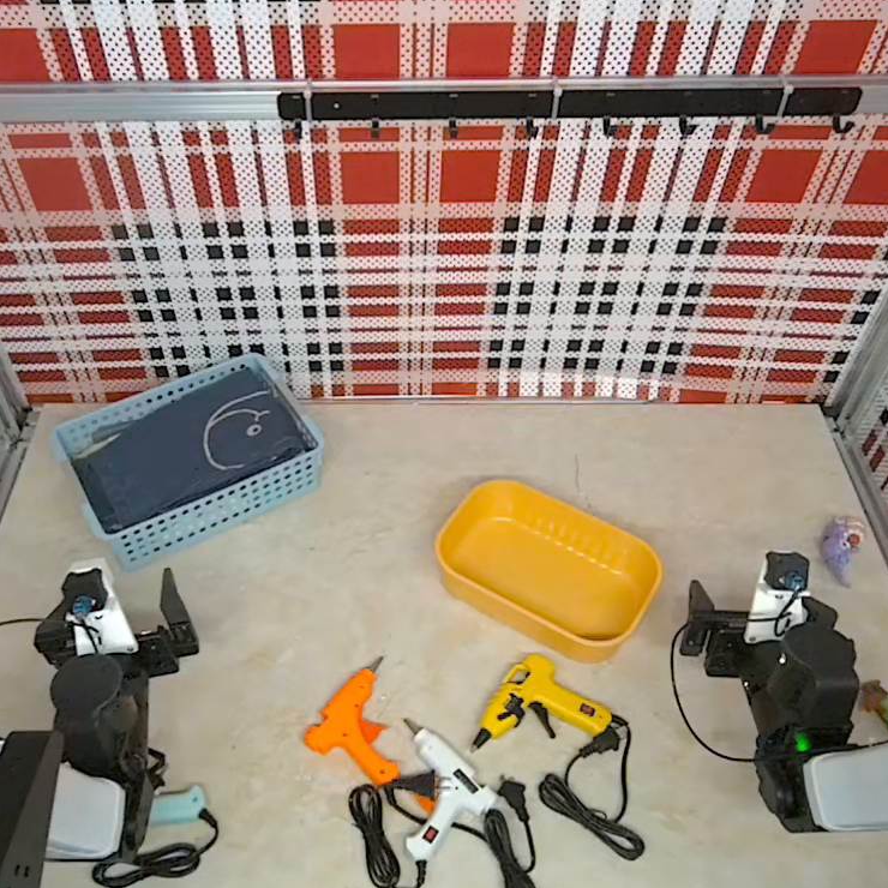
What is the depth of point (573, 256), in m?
1.111
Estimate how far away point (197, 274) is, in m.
1.124
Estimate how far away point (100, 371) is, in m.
1.241
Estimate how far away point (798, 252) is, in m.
1.095
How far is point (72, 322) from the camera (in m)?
1.180
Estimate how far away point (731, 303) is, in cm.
116.4
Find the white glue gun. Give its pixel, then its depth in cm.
(466, 790), 87.4 cm
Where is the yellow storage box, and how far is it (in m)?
(538, 564), 1.069 m
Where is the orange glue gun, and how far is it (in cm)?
(346, 724), 92.4 cm
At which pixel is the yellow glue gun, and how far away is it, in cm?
(525, 688), 93.5 cm
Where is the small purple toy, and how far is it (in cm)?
(843, 537), 106.0 cm
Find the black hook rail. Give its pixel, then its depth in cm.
(375, 107), 90.0 cm
